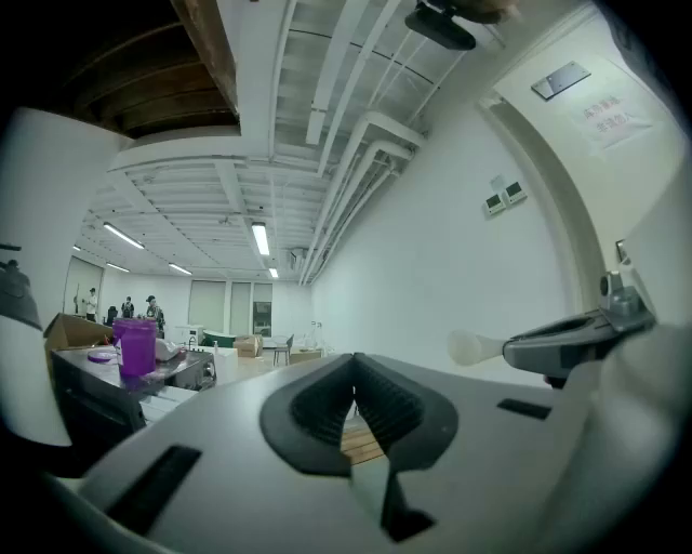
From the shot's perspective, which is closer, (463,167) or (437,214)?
(463,167)

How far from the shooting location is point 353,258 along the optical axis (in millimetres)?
2253

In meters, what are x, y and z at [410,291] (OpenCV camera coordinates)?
(0.450, 0.123, 1.176)

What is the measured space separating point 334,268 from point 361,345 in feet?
5.149

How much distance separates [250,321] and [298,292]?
67.78 inches

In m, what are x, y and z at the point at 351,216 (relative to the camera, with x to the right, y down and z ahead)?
(0.020, -0.692, 1.867)

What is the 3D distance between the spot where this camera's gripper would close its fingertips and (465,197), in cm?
100.7

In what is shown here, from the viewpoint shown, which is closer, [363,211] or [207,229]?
[363,211]

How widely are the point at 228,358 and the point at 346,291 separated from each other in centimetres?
259.8

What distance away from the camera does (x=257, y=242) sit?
8.108ft

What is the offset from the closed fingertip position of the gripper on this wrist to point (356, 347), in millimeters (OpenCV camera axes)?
(69, 878, 1871)

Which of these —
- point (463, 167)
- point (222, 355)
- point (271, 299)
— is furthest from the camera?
point (271, 299)

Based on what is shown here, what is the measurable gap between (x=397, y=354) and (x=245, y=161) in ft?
6.931

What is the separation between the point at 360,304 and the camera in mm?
1941

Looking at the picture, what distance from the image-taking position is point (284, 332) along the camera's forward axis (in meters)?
4.468

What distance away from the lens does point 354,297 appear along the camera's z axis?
2.141 m

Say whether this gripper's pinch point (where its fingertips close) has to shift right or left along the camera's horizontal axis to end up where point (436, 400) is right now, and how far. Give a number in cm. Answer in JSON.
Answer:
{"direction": "right", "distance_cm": 2.5}

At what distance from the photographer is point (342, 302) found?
8.339 ft

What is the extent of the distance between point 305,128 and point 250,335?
521.7 centimetres

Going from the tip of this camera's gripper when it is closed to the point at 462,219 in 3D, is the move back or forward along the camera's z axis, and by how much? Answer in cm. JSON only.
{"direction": "forward", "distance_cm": 65.8}

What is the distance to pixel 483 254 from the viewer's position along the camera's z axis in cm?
65.8

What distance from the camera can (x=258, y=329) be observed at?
14.149ft

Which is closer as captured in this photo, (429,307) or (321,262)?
(429,307)

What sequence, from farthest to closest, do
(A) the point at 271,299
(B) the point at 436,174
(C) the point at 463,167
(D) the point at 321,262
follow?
(A) the point at 271,299
(D) the point at 321,262
(B) the point at 436,174
(C) the point at 463,167

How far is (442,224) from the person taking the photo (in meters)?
0.898

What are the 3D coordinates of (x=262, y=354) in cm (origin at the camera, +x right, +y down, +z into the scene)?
(-275.4, 248.1, 444.4)

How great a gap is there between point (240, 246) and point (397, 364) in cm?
420.6
